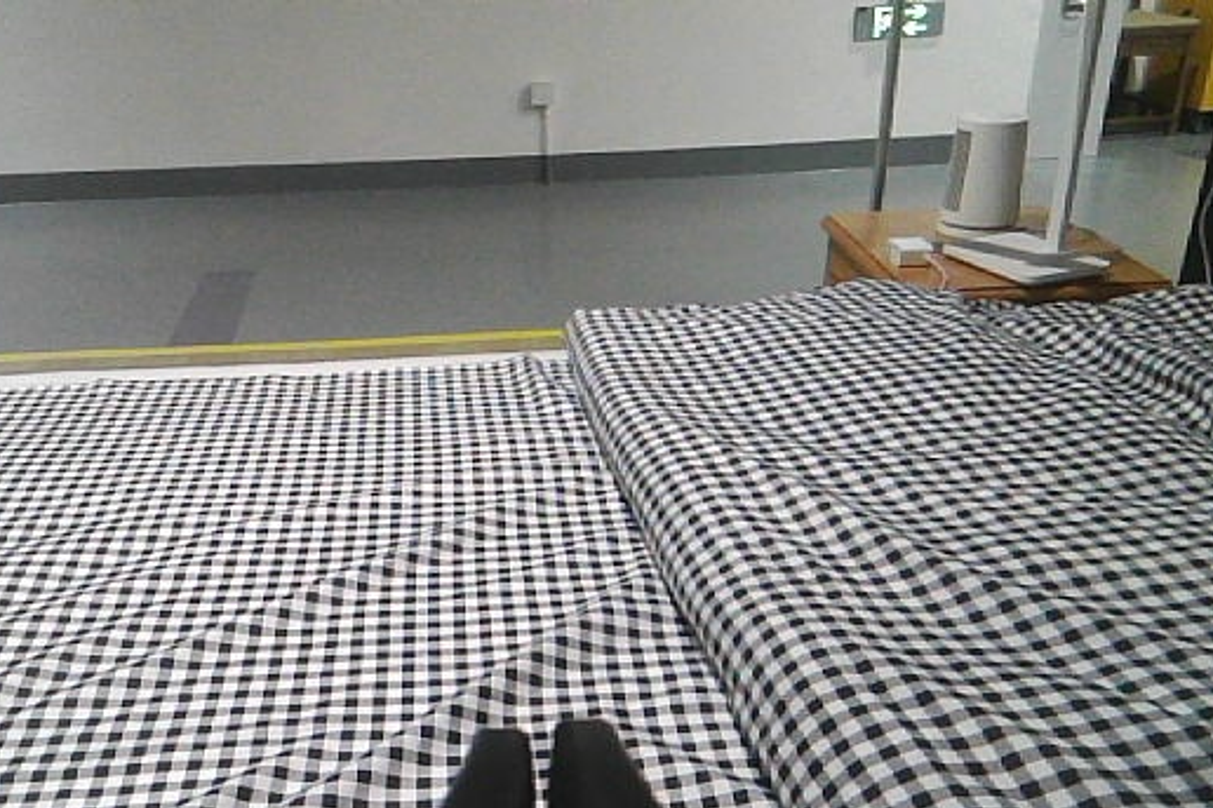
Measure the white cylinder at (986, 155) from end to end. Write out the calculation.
Actual span ≈ 17.5 cm
Opposite edges: (978, 227), (991, 115)
Span in the image = √((991 - 978)² + (227 - 115)²) = 113 px
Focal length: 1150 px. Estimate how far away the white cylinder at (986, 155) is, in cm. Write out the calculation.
Depth = focal length · actual span / span in the image = 1150 · 17.5 / 113 = 178.1 cm
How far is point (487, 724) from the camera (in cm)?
83.3
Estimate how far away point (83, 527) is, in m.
1.125
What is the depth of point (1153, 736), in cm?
66.1
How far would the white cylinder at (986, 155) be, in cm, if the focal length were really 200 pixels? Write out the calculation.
Depth = focal length · actual span / span in the image = 200 · 17.5 / 113 = 31.0 cm
